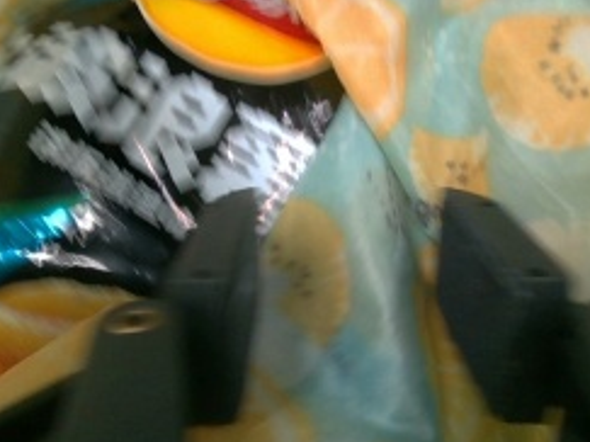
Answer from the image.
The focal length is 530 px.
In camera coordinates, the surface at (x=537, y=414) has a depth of 74 mm.
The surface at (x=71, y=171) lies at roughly 94 mm from the camera.
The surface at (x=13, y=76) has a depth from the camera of 94 mm.
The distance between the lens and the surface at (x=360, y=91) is 108 mm.
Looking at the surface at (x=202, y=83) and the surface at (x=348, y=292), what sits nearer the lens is the surface at (x=348, y=292).
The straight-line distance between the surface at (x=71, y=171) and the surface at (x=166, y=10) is 49 mm.
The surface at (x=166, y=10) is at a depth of 120 mm.
